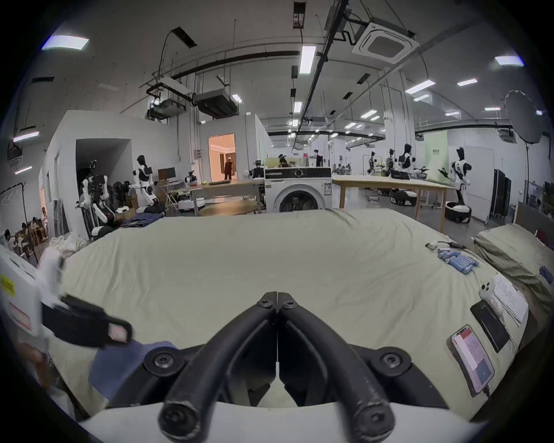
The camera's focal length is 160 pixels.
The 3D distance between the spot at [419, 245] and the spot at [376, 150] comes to 7.98 m.
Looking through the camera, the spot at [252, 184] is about 1.45 m away.
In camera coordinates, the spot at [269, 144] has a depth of 7.75 m.
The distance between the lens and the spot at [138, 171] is 2.65 m.
